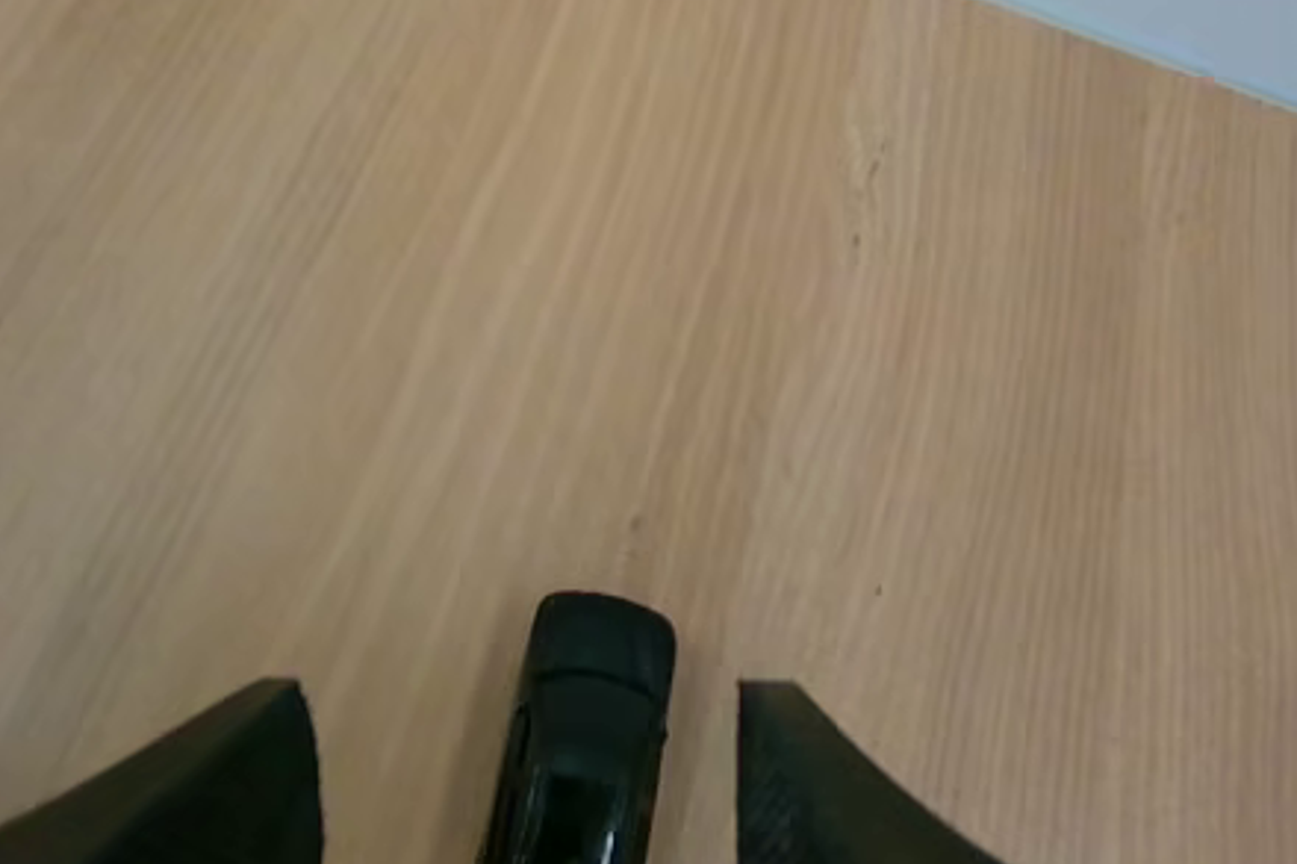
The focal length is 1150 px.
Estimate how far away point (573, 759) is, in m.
0.190
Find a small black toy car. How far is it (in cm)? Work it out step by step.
Position in the image: (570, 794)
Edge pixels: (500, 776), (653, 807)
Apparent span = √((653 − 500)² + (807 − 776)²) = 156 px
True span ≈ 2.6 cm
Depth = focal length × true span ÷ apparent span = 1150 × 2.6 ÷ 156 = 19.2 cm
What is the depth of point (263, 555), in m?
0.216
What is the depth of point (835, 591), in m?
0.236
